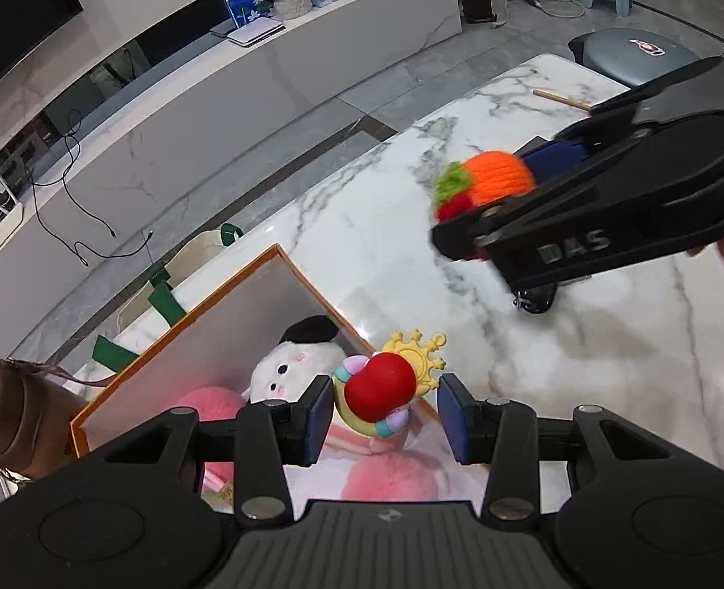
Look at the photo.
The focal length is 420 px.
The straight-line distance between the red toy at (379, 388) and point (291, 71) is 1314 millimetres.
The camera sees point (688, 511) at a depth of 46 millimetres.
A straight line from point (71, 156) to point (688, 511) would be 1498 millimetres long.
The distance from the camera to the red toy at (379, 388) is 149 millimetres.
